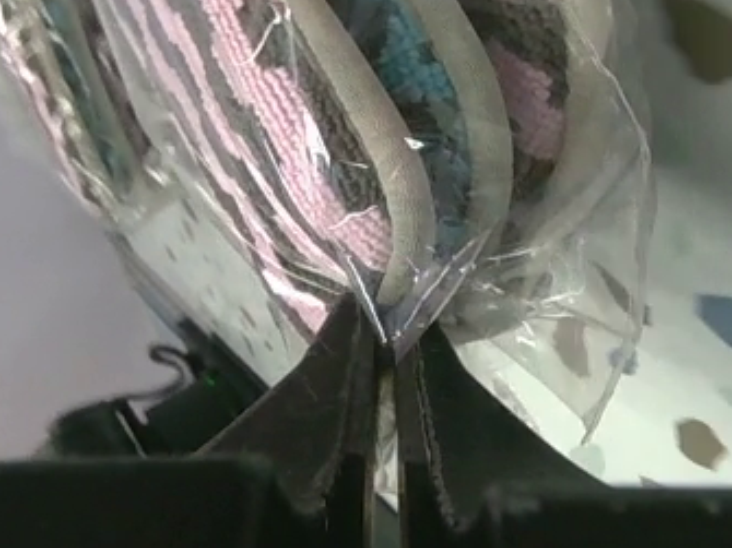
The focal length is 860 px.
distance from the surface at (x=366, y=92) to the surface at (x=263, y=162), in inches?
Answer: That's roughly 1.1 inches.
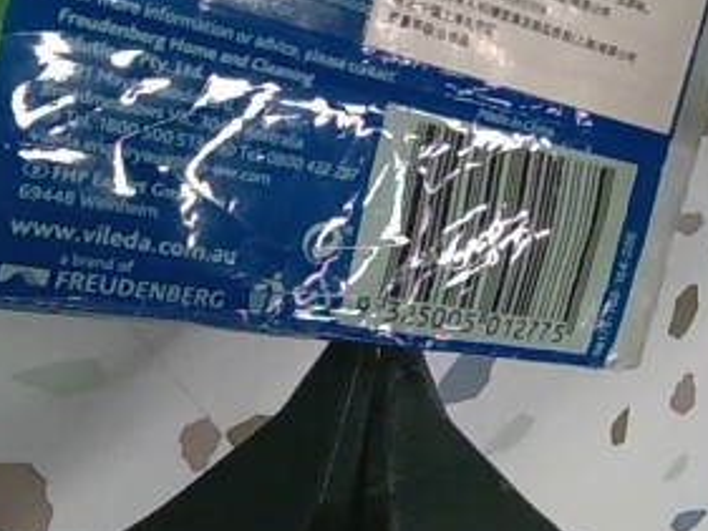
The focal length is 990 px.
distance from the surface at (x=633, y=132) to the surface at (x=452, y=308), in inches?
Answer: That's roughly 1.4 inches.
